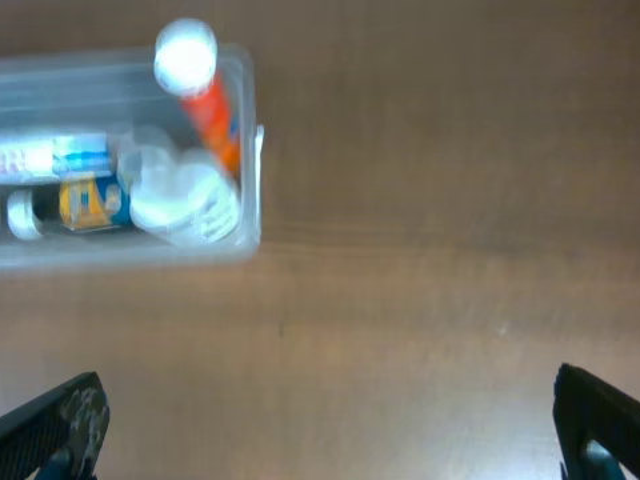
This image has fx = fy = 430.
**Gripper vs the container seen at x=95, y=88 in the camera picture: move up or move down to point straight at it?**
up

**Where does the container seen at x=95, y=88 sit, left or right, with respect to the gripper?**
left

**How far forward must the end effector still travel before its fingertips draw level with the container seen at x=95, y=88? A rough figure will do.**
10in

